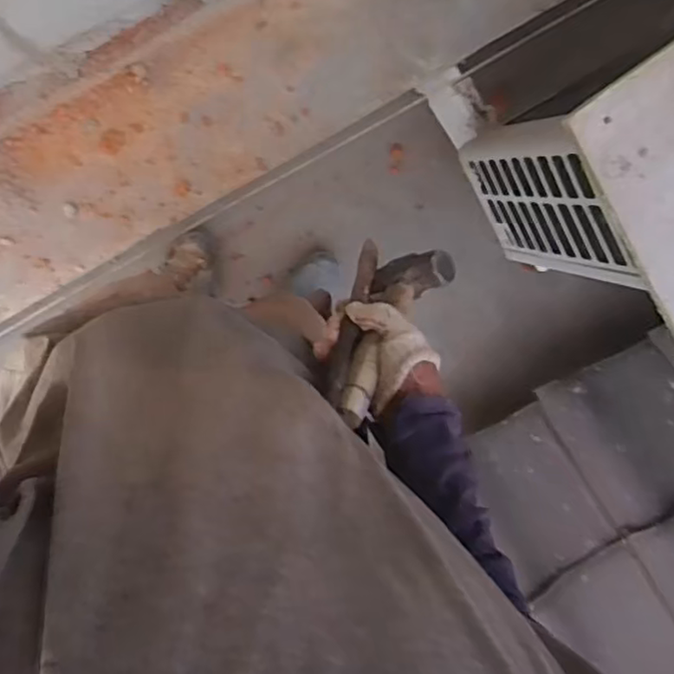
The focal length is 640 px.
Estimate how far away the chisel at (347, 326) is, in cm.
66.4
